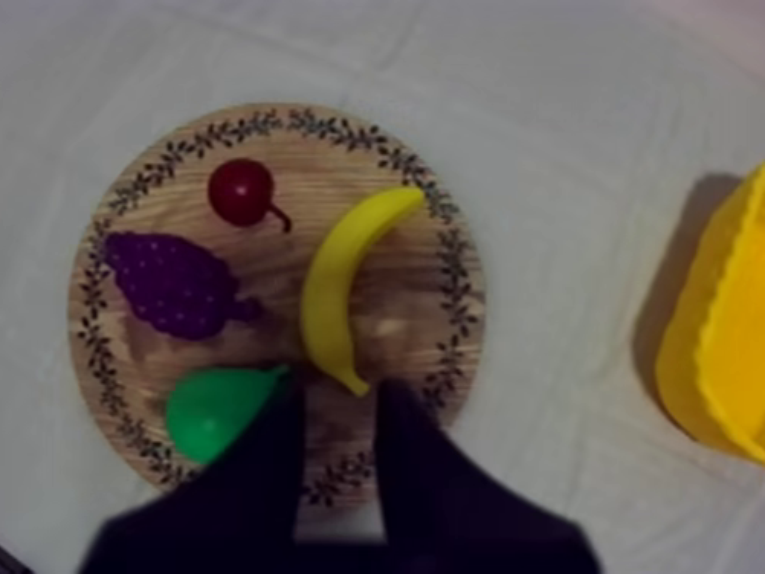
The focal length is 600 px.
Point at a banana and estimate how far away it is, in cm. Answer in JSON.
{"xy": [338, 298], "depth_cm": 38.8}
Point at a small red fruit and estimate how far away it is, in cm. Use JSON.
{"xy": [242, 188], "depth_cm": 38.8}
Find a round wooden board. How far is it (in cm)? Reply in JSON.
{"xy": [443, 260], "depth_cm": 41.6}
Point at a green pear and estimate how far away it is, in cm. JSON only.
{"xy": [208, 415], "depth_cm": 34.9}
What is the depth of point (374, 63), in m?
0.45
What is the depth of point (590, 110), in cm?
44.9
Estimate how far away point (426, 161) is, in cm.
43.7
